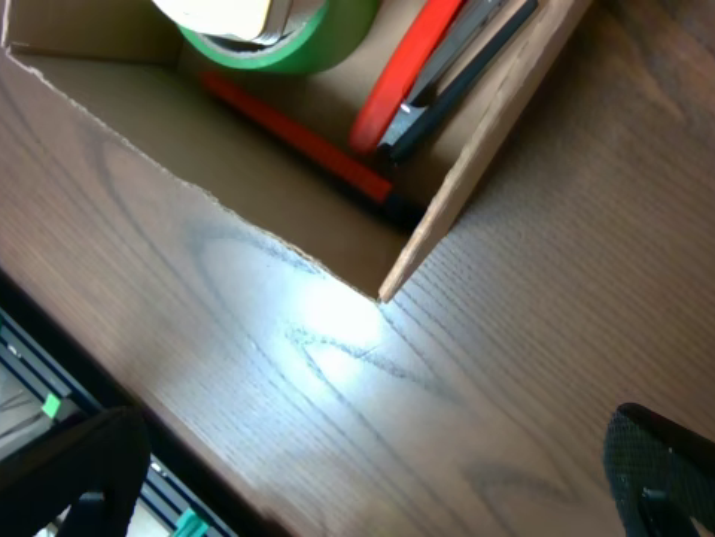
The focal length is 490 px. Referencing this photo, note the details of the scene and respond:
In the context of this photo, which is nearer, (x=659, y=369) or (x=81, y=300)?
(x=659, y=369)

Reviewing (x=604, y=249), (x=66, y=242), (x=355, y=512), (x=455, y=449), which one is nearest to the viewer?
(x=604, y=249)

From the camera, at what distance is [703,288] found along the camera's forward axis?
0.218m

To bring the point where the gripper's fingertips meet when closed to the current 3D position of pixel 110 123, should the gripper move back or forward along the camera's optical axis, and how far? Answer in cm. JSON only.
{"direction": "forward", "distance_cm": 9.9}

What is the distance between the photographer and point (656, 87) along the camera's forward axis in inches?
7.96

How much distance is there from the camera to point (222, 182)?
0.197 m

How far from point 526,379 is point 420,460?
0.299 ft

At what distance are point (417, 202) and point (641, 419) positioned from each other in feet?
0.593

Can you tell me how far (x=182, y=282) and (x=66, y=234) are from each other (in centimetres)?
10.6

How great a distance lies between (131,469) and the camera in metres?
0.099

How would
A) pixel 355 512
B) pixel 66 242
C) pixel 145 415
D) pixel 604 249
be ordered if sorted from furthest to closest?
1. pixel 145 415
2. pixel 66 242
3. pixel 355 512
4. pixel 604 249

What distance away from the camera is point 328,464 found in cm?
33.7

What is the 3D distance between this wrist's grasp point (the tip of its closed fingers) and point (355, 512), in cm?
28.3

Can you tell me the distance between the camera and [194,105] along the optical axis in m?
0.251

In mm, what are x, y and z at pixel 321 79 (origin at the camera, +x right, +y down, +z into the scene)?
(-19, -99, 254)

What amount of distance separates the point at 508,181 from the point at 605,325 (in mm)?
88

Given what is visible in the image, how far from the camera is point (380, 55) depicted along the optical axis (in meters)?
0.240

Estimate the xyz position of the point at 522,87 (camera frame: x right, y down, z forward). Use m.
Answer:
(0.049, -0.054, 0.143)

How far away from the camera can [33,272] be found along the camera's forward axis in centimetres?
39.1

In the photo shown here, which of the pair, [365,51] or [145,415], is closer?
[365,51]

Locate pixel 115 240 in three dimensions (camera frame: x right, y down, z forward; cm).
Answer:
(-17.1, -2.0, 34.7)

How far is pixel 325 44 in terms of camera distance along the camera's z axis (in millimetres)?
215

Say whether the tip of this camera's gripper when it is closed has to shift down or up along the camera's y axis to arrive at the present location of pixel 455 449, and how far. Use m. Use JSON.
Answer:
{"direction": "down", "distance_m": 0.077}

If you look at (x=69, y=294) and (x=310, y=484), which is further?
(x=69, y=294)

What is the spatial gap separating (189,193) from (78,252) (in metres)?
0.122

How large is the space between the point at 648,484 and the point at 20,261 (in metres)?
0.450

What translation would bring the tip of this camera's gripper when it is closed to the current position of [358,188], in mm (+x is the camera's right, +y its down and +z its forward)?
(-2, -73, 141)
